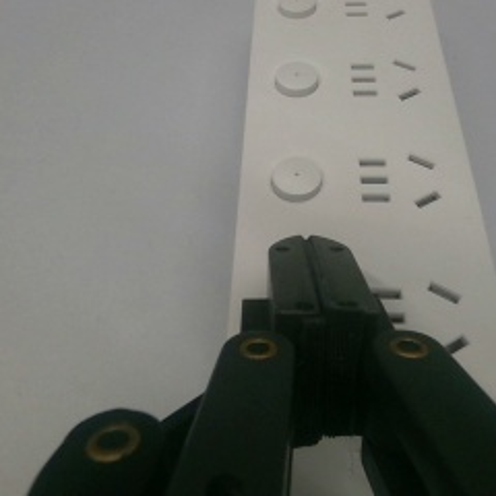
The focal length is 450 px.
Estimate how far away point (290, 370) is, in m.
0.066
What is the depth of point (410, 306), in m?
0.110
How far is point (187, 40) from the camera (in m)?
0.218
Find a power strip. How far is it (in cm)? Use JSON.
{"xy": [354, 125], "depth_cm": 14.3}
